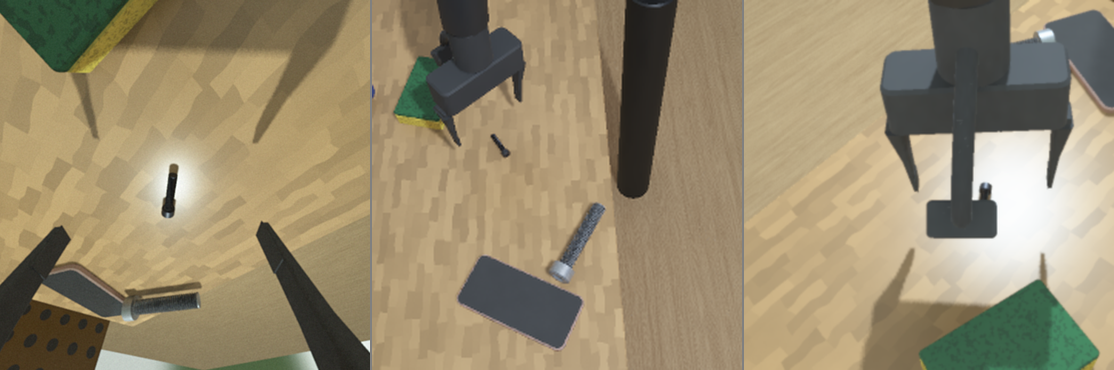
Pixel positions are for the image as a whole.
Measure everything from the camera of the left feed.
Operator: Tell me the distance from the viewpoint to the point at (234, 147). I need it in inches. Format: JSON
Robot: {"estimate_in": 4.7}
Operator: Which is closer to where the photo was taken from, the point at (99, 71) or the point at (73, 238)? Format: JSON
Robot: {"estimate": "point at (99, 71)"}
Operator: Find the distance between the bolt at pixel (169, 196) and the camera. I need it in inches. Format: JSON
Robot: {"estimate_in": 5.3}
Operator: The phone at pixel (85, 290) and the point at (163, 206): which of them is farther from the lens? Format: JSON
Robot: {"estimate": "phone at pixel (85, 290)"}
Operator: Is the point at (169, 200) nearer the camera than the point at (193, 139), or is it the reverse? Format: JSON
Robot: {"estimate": "point at (193, 139)"}
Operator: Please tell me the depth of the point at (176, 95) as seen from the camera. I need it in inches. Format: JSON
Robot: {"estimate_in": 4.0}
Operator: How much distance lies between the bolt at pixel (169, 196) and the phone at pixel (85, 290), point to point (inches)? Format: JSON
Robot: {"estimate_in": 8.7}
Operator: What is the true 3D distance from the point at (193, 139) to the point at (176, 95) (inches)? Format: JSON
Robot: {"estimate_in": 1.2}
